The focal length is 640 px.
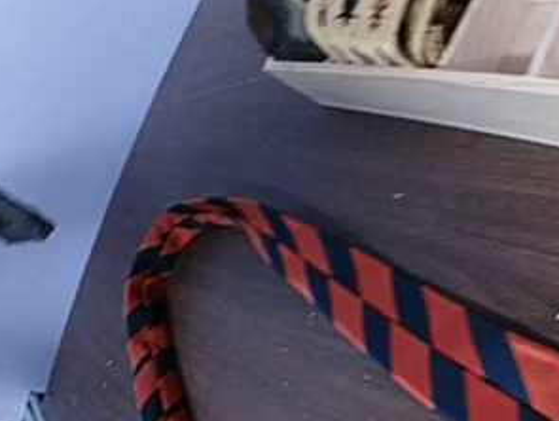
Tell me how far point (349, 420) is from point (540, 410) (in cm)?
11.4

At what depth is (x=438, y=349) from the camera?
0.28m

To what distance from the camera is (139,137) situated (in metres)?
0.79

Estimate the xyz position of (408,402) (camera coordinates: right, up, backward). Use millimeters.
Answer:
(58, -89, -284)

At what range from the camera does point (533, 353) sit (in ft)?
0.76

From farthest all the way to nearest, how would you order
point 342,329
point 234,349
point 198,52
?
point 198,52
point 234,349
point 342,329

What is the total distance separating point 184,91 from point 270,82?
202mm

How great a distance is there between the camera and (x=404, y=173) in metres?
0.35

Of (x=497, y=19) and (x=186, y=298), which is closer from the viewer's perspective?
(x=497, y=19)

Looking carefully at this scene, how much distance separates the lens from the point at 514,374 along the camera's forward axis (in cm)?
23.7

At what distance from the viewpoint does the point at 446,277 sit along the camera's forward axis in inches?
11.56

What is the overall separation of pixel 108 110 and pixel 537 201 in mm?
658

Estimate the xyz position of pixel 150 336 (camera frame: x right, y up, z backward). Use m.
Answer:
(-0.106, -0.100, -0.509)

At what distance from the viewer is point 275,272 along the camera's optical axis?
41.7 cm

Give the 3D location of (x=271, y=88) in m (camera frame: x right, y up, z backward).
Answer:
(-0.008, 0.101, -0.529)

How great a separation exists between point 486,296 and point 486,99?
0.282 feet

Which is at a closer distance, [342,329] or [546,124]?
[546,124]

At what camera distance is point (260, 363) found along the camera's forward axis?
0.39 meters

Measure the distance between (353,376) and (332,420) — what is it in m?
0.03

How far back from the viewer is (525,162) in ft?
0.92

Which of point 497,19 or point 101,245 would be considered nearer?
point 497,19

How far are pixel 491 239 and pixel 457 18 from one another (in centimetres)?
11.0

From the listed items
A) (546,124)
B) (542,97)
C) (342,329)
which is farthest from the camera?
(342,329)
